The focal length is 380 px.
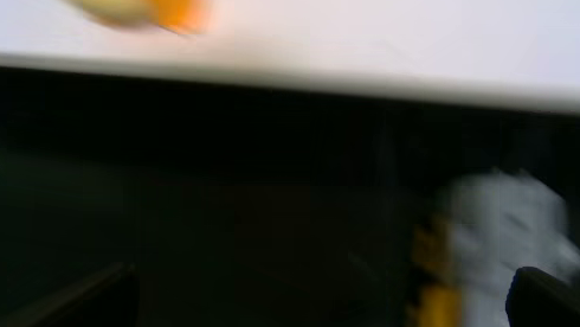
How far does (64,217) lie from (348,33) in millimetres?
227

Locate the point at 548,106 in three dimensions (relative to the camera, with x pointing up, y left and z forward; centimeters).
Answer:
(2.5, -11.3, 16.3)

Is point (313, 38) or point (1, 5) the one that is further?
point (1, 5)

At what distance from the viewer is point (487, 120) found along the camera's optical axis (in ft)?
0.843

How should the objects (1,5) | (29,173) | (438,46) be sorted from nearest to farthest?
(438,46)
(1,5)
(29,173)

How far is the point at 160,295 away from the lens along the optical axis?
0.240 meters

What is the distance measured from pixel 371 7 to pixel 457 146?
0.393 feet

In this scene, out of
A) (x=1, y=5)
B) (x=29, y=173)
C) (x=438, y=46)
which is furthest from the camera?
(x=29, y=173)

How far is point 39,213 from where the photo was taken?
27.3 centimetres

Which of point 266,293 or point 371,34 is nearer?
point 371,34

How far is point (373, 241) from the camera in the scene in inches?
9.29

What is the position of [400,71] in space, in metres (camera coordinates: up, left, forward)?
(0.040, -0.049, 0.167)

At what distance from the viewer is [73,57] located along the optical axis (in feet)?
0.644

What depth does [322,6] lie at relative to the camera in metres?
0.185

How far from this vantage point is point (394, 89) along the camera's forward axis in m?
0.171

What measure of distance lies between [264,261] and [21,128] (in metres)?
0.221

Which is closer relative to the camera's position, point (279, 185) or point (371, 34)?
point (371, 34)

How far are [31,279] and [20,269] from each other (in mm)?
11

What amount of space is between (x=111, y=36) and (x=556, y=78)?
0.678 ft

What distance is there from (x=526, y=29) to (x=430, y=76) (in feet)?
0.160

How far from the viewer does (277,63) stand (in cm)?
17.7

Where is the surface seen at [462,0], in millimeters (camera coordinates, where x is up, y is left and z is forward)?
(75, -80, 176)

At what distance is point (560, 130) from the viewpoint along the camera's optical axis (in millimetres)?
248
